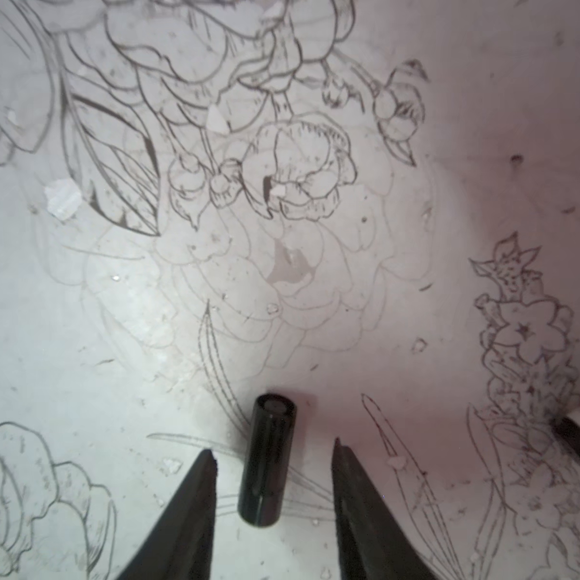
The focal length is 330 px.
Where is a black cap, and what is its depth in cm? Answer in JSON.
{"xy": [266, 459], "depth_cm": 9.7}
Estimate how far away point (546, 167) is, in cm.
8.9
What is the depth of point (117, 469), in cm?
11.3
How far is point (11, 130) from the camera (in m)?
0.10
